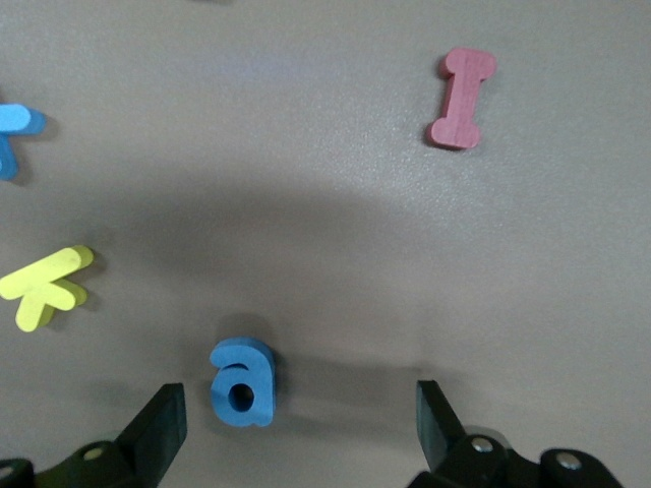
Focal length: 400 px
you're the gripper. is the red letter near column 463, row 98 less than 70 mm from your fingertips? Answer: No
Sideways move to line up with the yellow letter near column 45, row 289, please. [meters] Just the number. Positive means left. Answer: 0.092
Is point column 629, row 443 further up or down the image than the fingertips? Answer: Down
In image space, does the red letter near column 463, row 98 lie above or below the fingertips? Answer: Above
